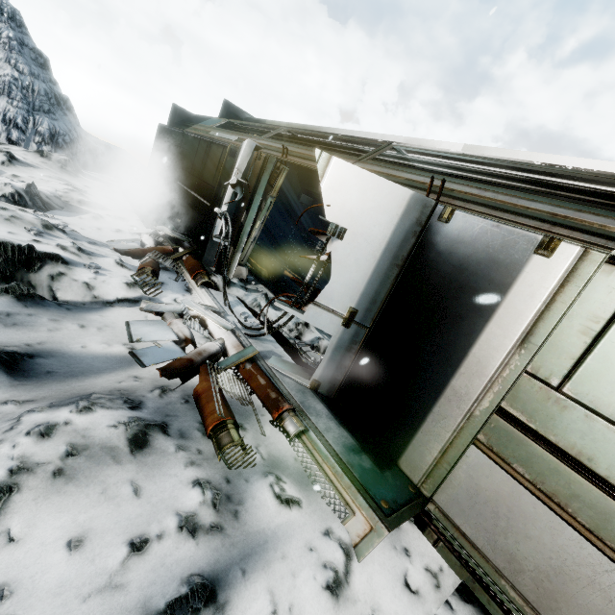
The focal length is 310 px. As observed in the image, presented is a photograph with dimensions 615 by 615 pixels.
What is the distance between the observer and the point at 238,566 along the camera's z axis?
2037 mm

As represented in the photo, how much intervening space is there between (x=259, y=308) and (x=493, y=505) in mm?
4390

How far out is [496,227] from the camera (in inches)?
116

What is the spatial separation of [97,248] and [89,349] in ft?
9.98

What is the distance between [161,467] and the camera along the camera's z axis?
231 cm

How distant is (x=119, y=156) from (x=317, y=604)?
21712mm

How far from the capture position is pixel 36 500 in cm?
175

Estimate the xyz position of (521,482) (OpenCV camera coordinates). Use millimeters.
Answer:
(1706, 1399, 2453)

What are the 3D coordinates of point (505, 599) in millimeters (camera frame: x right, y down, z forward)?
(1574, 2314, 2439)

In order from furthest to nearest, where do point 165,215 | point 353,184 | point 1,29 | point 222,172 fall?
point 1,29 > point 165,215 > point 222,172 > point 353,184

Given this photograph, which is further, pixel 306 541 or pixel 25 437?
pixel 306 541

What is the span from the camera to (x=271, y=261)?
42.1 ft

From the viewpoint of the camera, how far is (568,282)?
2.50 metres

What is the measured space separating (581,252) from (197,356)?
3.89 meters

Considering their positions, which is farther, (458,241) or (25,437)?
(458,241)

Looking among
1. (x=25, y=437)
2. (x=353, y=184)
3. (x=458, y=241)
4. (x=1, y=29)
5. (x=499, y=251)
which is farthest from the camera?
(x=1, y=29)

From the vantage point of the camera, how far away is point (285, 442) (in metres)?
3.32

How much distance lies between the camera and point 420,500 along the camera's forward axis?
305cm

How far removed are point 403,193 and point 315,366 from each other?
106 inches

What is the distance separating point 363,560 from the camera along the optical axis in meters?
2.52

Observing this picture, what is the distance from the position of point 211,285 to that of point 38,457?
167 inches

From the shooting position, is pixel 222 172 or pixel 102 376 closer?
pixel 102 376

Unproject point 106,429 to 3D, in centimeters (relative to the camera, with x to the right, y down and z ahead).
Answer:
(-147, 89, 225)
